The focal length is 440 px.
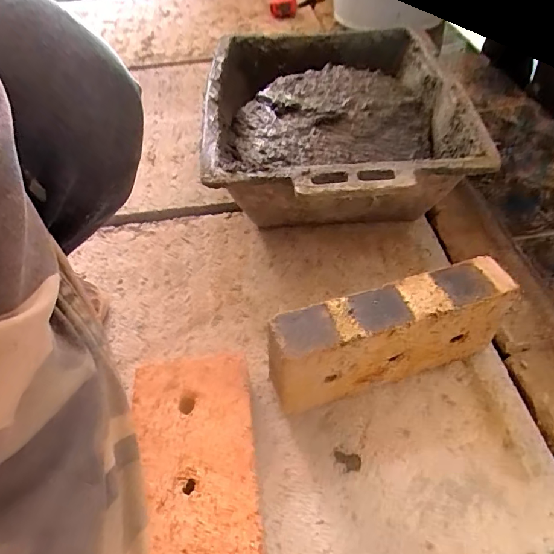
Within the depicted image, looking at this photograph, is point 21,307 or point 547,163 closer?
point 21,307

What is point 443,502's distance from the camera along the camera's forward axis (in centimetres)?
39.7

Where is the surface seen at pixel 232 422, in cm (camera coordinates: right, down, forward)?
(-4.0, 13.0, 39.6)

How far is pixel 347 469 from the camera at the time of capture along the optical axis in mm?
417

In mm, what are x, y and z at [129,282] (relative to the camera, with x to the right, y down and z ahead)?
(-193, 8, 580)

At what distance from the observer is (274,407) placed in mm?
460

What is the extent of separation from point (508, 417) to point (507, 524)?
0.10 meters

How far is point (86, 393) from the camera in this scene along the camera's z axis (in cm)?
20.9

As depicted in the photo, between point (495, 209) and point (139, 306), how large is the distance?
0.50 metres

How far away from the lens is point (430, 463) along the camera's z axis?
1.379ft

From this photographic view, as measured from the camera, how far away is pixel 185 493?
0.36 metres

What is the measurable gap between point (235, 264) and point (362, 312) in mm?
234

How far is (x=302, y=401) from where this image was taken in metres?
0.43

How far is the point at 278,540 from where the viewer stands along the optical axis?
0.38 meters

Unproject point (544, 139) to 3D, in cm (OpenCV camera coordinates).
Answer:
(44.3, -22.7, 73.3)

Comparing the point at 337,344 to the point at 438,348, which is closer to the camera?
the point at 337,344

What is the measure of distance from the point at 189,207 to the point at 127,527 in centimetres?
51.5

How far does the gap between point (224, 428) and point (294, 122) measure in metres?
0.44

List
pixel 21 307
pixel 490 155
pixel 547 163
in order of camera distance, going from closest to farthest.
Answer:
pixel 21 307
pixel 490 155
pixel 547 163

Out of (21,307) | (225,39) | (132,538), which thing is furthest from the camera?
(225,39)

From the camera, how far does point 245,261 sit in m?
0.60

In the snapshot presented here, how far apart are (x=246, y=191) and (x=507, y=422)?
0.38 m

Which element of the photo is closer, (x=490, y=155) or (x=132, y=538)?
(x=132, y=538)
